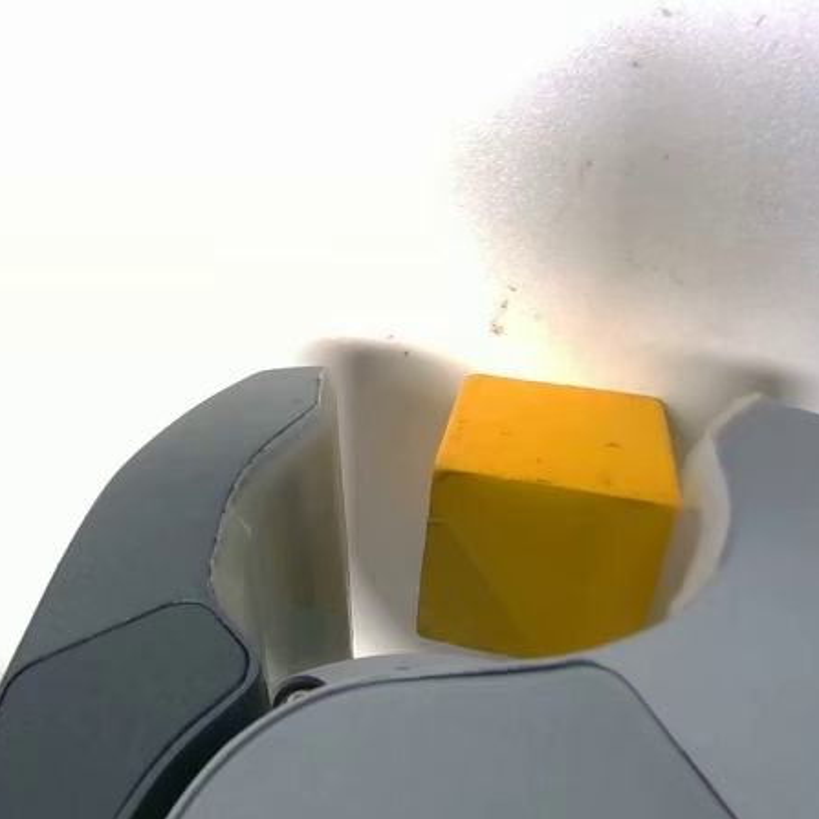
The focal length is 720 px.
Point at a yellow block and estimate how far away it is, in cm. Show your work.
Pixel: (554, 502)
Edges: (431, 506), (667, 537)
Size in the image = sqrt((667 - 431)^2 + (537 - 506)^2) = 238 px
True size: about 3.7 cm
Depth = focal length * true size / size in the image = 720 * 3.7 / 238 = 11.2 cm
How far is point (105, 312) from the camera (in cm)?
17.5
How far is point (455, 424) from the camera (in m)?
0.132
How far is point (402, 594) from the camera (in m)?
0.190
